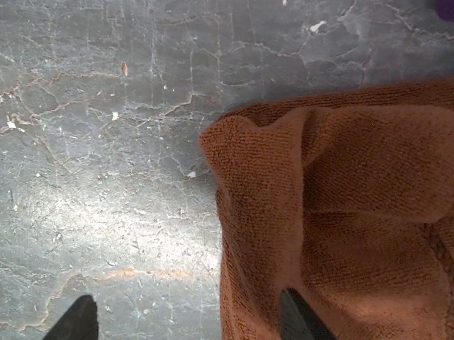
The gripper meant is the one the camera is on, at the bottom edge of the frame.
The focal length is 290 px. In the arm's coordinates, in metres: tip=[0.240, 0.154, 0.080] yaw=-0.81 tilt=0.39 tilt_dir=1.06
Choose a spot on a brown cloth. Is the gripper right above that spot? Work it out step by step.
Brown cloth: at (379, 190)
Spot straight below the gripper: (202, 242)
Gap right in the picture ≈ 0.068 m
Gap up in the picture ≈ 0.038 m
Picture right, in the arm's axes = (cos(yaw), sin(yaw)) = (cos(-0.81), sin(-0.81)) = (0.689, -0.724)
Picture up, in the arm's axes = (-sin(yaw), cos(yaw)) = (0.724, 0.689)
Move = gap right × picture right + gap up × picture up = 0.068 × (0.689, -0.724) + 0.038 × (0.724, 0.689) = (0.074, -0.023) m
New position = tip + move = (0.240, 0.154) + (0.074, -0.023) = (0.314, 0.131) m
Length of the move = √(0.074² + (-0.023)²) = 0.077 m
Lined up (within 0.02 m)? 0.077 ≥ 0.02, so no
